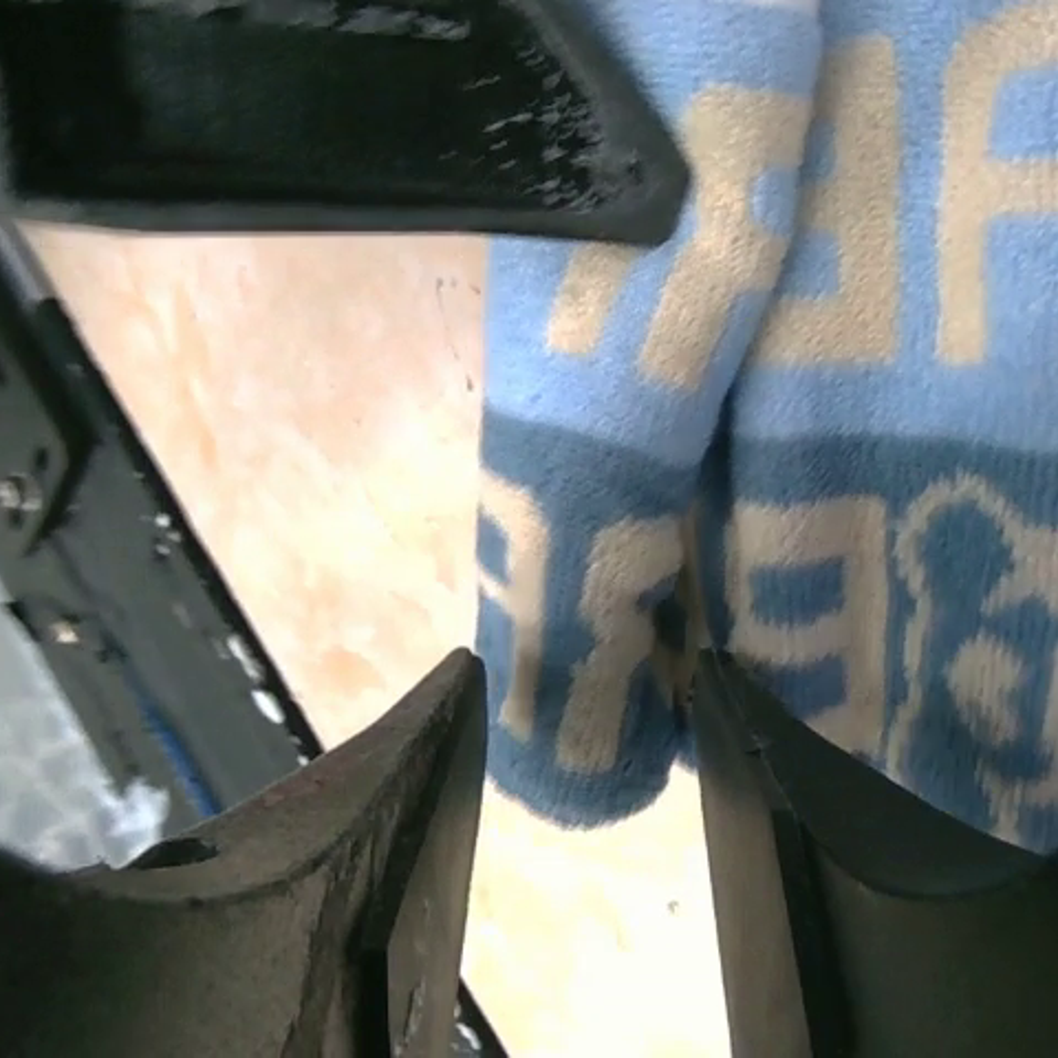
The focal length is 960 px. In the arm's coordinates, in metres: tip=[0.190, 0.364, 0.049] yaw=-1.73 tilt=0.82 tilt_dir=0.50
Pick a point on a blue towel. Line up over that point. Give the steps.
Blue towel: at (1052, 397)
Going straight down, the gripper lands at: (597, 666)
Gap right in the picture ≈ 0.060 m
Gap up in the picture ≈ 0.045 m
Picture right, in the arm's axes = (cos(yaw), sin(yaw)) = (cos(-1.73), sin(-1.73)) = (-0.159, -0.987)
Picture up, in the arm's axes = (-sin(yaw), cos(yaw)) = (0.987, -0.159)
Move = gap right × picture right + gap up × picture up = 0.060 × (-0.159, -0.987) + 0.045 × (0.987, -0.159) = (0.035, -0.066) m
Target = tip + move = (0.190, 0.364) + (0.035, -0.066) = (0.225, 0.298) m
Length of the move = √(0.035² + (-0.066)²) = 0.075 m
Lined up before moving (within 0.02 m)? 0.075 ≥ 0.02, so no
